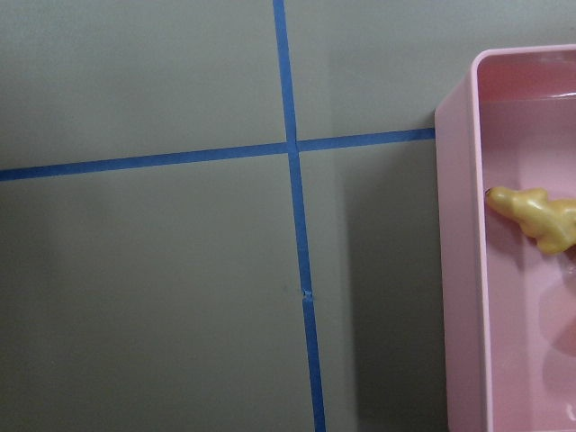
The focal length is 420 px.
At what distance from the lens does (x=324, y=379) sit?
0.381m

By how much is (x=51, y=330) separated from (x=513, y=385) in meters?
0.421

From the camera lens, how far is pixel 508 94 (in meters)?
0.360

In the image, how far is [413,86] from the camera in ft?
1.225

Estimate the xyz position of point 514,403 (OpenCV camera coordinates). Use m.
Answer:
(0.203, 0.166, 0.374)

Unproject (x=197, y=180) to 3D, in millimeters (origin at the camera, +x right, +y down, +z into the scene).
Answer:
(-82, -34, 378)

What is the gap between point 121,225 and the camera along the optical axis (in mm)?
380

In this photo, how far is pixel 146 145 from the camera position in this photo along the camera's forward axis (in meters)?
0.378

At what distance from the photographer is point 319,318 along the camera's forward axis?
0.380 meters

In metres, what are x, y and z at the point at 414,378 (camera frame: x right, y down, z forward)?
(0.114, 0.145, 0.380)

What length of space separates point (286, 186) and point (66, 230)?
20.5cm

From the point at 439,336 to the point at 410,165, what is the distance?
6.17 inches

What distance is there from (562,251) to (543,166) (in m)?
0.076

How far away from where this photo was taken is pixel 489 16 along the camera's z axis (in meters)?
0.371

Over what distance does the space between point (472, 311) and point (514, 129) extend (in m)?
0.176

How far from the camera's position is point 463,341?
319 mm

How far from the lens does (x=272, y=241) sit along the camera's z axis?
0.379 m

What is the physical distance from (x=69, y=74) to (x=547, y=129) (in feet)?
1.409
